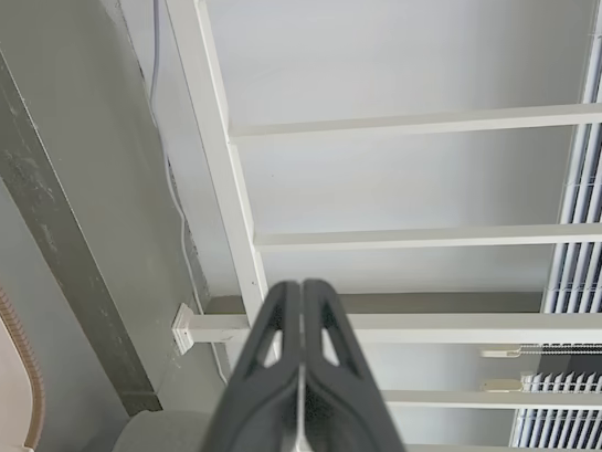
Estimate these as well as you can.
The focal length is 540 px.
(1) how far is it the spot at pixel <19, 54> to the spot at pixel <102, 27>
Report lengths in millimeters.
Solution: approximately 227 millimeters
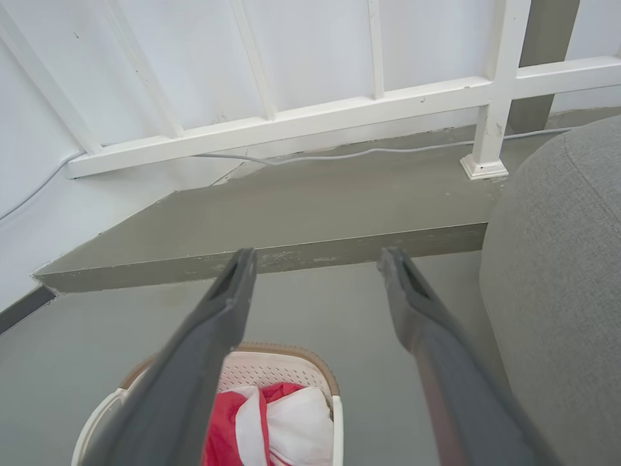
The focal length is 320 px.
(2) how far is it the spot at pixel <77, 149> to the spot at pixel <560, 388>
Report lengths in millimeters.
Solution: approximately 855 millimeters
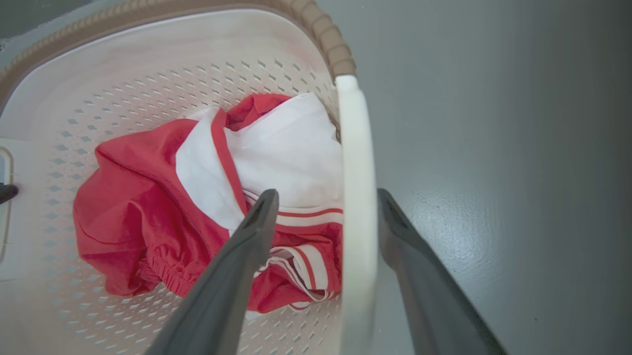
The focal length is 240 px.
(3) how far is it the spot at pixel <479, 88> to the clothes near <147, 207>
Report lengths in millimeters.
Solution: approximately 280 millimeters
